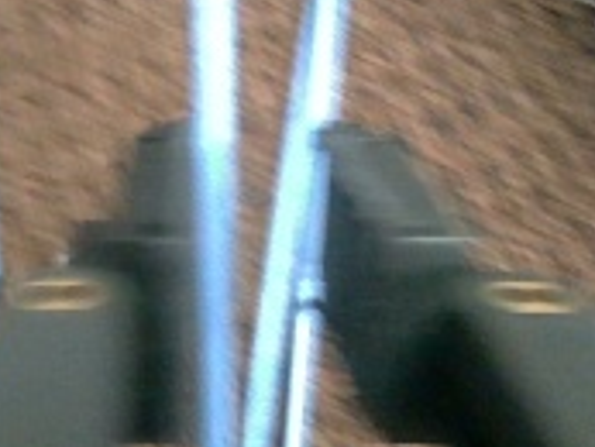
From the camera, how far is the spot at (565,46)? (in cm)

24.6

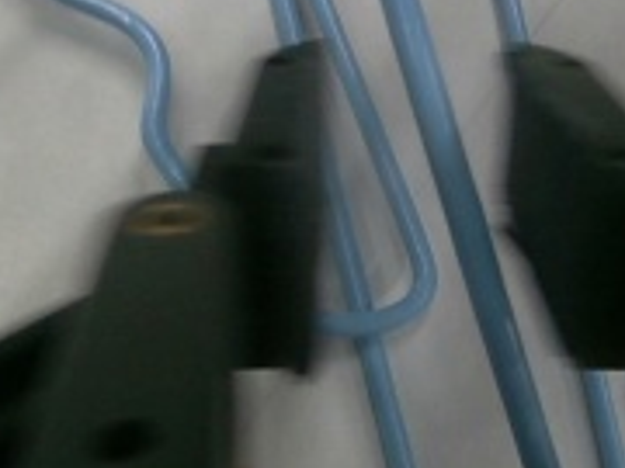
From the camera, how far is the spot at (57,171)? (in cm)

14.0

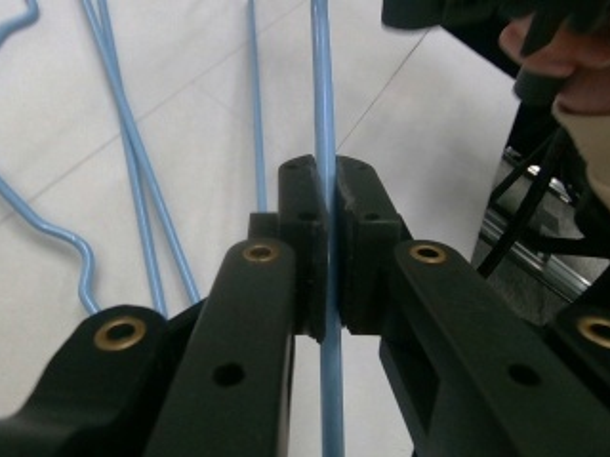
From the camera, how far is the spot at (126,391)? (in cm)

5.2

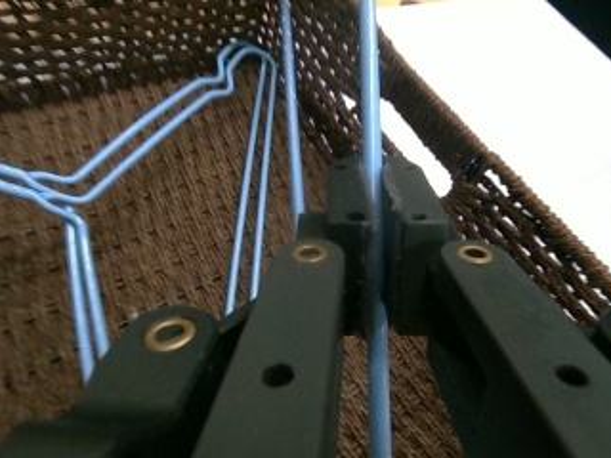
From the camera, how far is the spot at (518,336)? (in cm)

5.6

